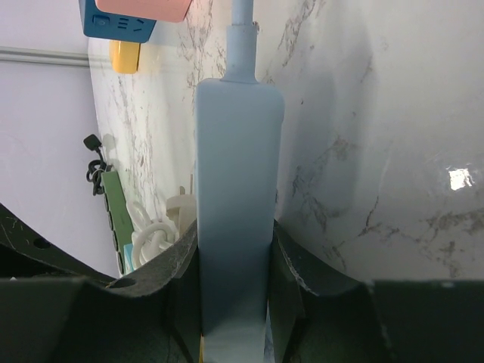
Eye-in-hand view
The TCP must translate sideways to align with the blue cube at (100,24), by 0.123 m left.
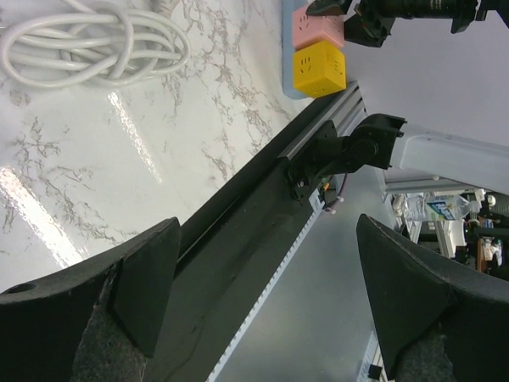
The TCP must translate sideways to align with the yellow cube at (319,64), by 0.074 m right.
